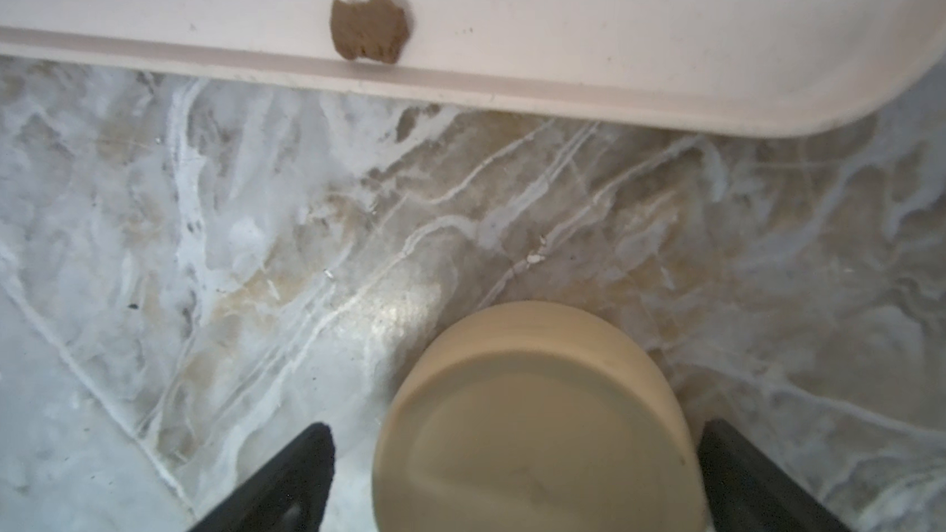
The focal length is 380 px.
Specify the displacement of the fingertips to the beige lid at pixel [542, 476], resolved along the gripper's left-right, up-down and forward-back axes.
=> Right 0.2 inches, then down 0.1 inches, then back 0.3 inches
